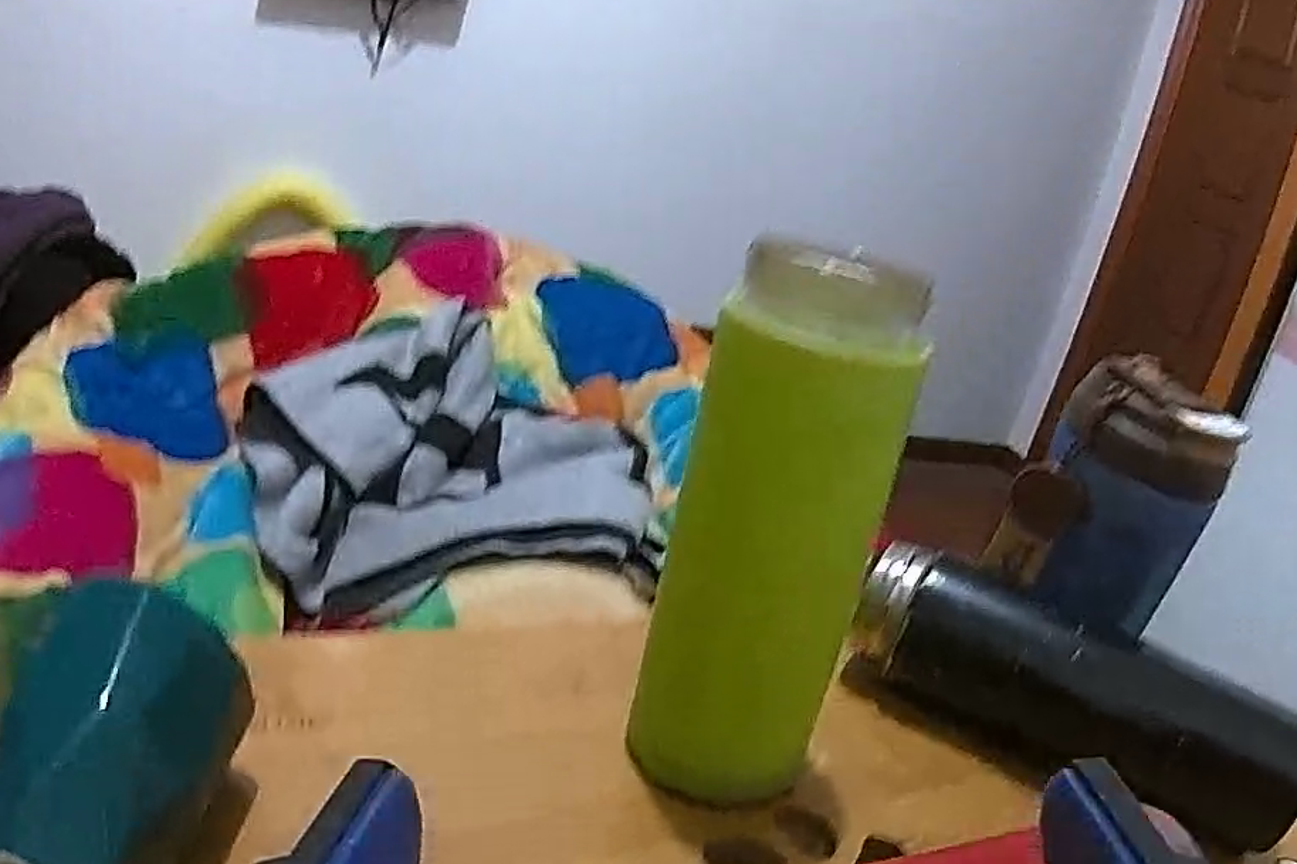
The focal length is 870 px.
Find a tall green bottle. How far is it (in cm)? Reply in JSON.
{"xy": [815, 370], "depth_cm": 22.6}
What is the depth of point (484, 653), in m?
0.339
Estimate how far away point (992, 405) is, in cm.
270.1
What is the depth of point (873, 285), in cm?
22.8
